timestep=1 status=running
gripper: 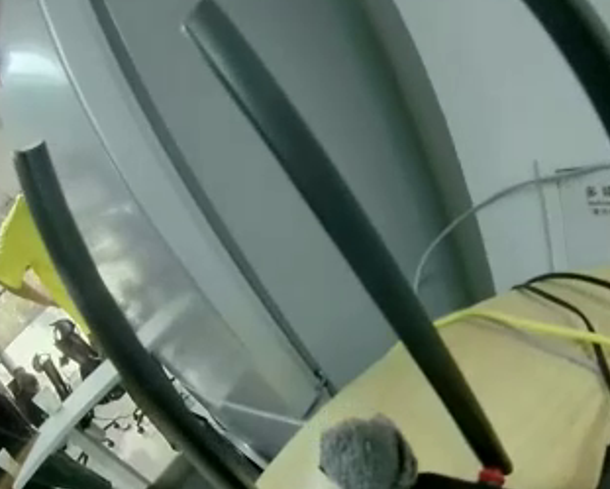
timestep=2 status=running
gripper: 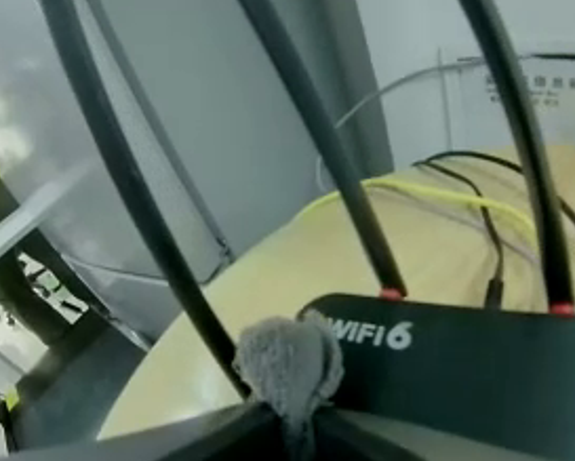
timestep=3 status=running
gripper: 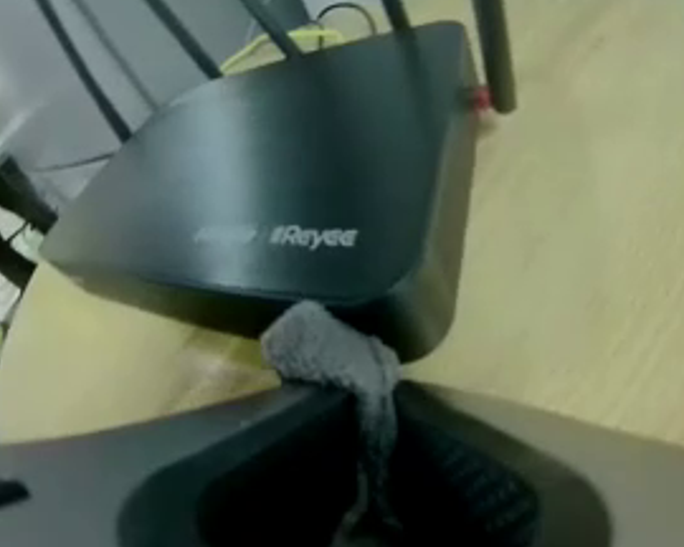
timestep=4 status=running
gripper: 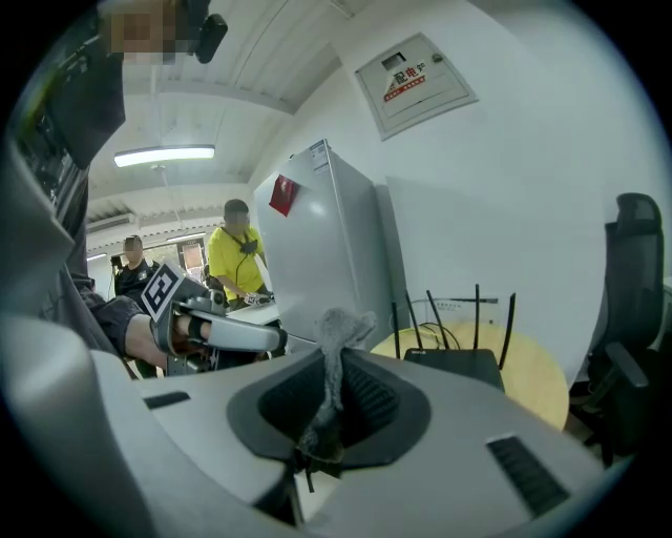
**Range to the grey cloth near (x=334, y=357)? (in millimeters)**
97

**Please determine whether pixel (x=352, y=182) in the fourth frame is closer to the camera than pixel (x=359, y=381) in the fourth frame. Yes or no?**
no

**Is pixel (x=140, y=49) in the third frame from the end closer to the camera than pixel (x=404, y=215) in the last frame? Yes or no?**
yes

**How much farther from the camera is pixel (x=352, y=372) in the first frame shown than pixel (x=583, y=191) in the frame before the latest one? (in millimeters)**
216

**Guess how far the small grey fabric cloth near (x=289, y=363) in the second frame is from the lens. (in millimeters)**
104

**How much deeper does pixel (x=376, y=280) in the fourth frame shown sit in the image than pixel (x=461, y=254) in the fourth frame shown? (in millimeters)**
227

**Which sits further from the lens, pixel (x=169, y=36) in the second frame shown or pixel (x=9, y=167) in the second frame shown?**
pixel (x=9, y=167) in the second frame shown

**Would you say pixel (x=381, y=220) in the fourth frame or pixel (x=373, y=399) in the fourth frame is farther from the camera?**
pixel (x=381, y=220) in the fourth frame

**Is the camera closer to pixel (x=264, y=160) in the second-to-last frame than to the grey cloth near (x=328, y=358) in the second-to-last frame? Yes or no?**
no

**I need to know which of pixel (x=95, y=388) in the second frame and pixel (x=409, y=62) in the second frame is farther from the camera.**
pixel (x=95, y=388) in the second frame

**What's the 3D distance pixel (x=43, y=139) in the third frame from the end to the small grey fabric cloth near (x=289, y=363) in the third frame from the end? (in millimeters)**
391

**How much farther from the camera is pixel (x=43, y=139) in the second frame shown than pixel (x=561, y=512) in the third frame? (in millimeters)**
265

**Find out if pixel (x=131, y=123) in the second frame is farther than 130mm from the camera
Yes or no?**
yes

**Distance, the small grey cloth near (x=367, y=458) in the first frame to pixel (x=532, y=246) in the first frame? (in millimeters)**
363

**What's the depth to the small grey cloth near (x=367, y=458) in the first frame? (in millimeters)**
83

